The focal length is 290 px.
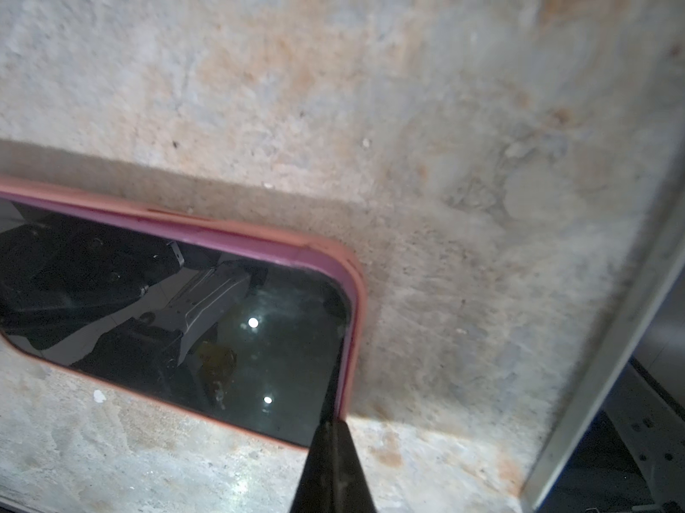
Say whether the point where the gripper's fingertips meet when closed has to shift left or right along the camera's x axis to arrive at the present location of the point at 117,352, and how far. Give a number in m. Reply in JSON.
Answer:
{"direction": "left", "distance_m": 0.077}

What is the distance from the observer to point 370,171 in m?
0.073

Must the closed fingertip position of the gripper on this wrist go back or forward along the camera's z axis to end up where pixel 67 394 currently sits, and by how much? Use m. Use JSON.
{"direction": "forward", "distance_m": 0.042}

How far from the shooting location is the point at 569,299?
74mm

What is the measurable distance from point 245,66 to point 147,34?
0.087 ft

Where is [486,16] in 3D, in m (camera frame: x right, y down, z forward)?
(0.027, -0.043, 0.060)

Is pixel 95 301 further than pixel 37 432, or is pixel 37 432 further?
pixel 37 432

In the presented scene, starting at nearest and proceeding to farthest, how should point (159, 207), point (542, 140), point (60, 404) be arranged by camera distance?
point (542, 140), point (159, 207), point (60, 404)

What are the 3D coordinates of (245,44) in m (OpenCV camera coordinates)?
(-0.023, -0.046, 0.069)

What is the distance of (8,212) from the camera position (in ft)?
0.288

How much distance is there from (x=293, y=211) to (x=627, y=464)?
4.34 inches

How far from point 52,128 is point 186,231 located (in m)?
0.053

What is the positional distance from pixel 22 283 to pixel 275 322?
99 mm

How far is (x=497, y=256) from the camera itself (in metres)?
0.074

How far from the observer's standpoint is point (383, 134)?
7.0cm

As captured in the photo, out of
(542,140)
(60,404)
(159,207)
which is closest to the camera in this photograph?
(542,140)

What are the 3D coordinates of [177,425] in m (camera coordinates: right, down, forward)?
(-0.076, 0.073, 0.123)

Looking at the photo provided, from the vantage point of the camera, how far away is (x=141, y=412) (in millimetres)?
125

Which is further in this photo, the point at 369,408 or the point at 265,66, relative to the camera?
the point at 369,408

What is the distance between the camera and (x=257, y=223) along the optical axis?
0.273 ft

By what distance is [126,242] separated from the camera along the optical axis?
0.276 feet

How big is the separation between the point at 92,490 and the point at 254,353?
0.609ft

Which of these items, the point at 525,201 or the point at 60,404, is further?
the point at 60,404

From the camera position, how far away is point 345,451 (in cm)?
7.5

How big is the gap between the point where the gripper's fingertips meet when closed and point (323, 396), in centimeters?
1.4

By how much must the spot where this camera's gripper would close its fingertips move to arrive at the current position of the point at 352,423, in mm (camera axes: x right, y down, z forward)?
(10, 0, 11)
